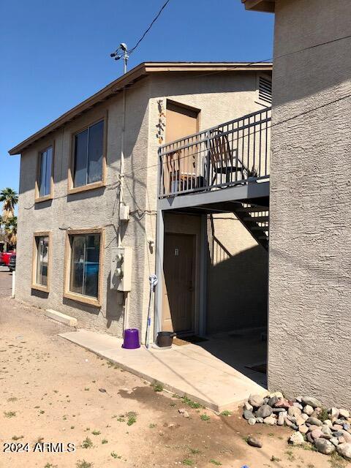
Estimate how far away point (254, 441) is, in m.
3.93
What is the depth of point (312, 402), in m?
4.57
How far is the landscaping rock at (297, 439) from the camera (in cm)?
399.2
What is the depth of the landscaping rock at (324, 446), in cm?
382.4
